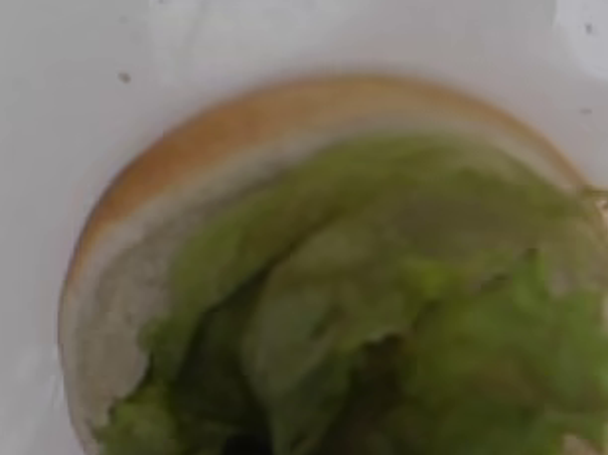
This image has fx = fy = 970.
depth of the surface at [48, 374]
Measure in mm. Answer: 177 millimetres.
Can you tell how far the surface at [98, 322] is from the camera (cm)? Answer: 15.3 centimetres.
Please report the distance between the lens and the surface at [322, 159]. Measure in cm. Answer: 13.7 centimetres.
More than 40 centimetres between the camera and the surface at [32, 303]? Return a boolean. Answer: False
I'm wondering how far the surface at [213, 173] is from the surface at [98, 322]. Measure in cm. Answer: 3.2 centimetres.
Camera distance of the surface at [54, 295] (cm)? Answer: 17.1 centimetres.
